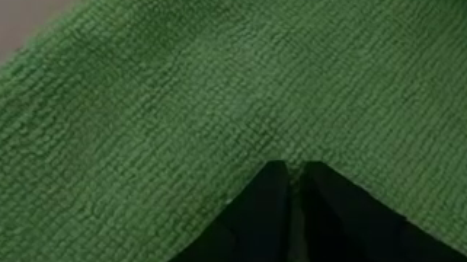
The lateral correction needed for the green towel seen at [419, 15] is to the right.
Along the gripper's pointing direction, the green towel lies ahead of the fingertips by 30 mm.
In the gripper's frame, the green towel sits relative to its pointing line, up or down, at 35 mm up.
